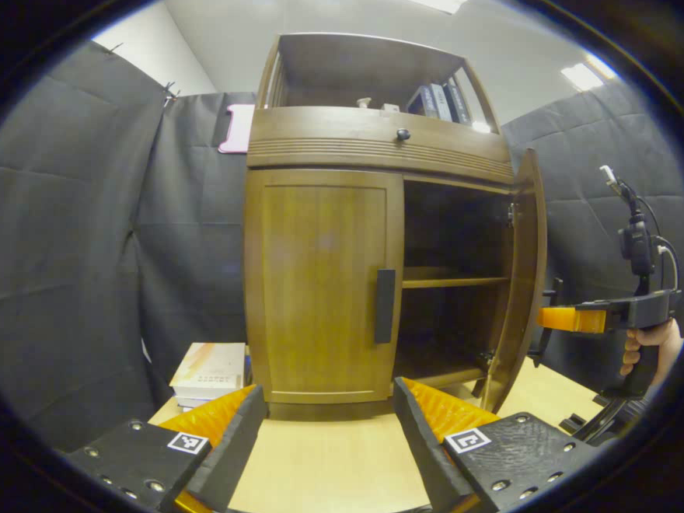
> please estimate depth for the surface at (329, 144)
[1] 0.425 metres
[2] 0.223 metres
[1] 0.425 metres
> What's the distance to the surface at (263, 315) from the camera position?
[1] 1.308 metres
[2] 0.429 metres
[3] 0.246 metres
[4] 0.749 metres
[2] 0.429 metres
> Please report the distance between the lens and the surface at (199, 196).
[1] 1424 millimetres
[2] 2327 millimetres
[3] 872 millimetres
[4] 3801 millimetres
[3] 872 millimetres
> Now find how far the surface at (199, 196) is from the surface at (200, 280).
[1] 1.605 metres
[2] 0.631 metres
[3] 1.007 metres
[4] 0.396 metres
[4] 0.396 metres
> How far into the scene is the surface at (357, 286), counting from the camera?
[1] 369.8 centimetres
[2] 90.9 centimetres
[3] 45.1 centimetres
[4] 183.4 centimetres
[3] 45.1 centimetres
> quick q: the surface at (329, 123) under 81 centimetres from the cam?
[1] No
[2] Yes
[2] Yes
